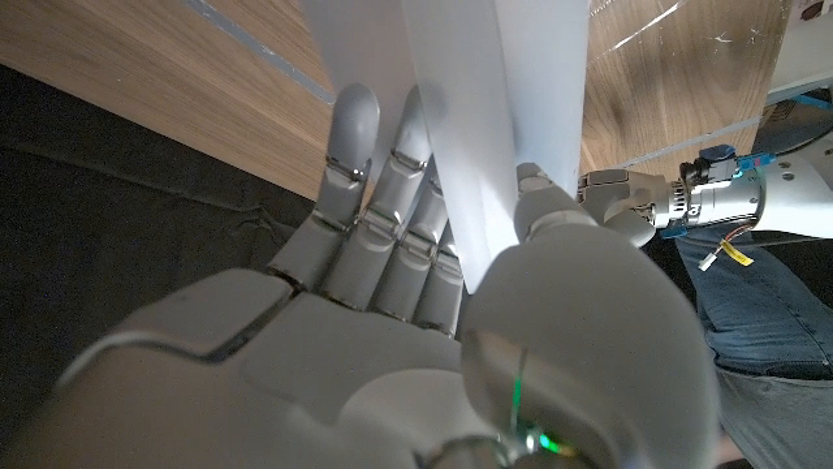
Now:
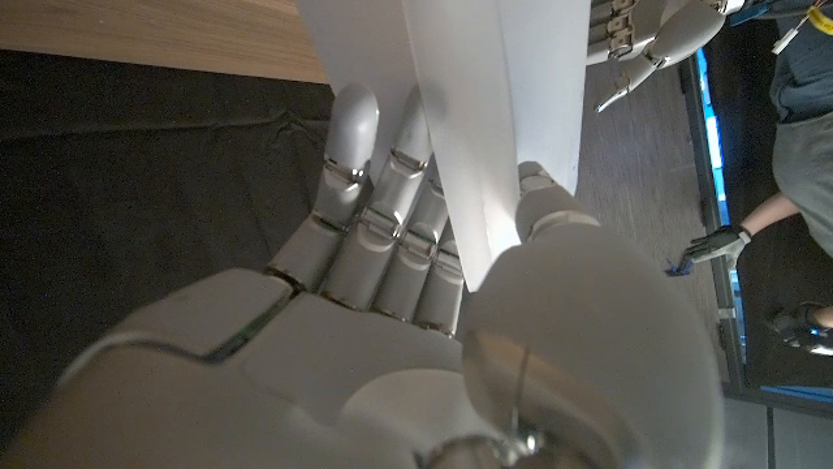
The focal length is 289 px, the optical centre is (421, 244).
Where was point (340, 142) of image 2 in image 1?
moved
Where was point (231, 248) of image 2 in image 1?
[136, 220]
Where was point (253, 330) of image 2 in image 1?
on the gripper
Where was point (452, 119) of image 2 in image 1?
moved
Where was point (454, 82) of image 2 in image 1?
moved
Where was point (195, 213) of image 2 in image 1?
[110, 168]
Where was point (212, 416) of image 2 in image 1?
on the gripper
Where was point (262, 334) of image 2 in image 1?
on the gripper
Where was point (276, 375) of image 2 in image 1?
on the gripper
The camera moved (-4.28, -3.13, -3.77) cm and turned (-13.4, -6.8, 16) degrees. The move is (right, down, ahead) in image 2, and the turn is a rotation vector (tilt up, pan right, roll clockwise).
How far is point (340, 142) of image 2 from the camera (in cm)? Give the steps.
In image 1: it moved, so can't triangulate
Depth ≈ 9.5 cm
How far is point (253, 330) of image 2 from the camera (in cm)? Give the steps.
In image 1: it moves with the camera, so can't triangulate
Depth ≈ 6.5 cm
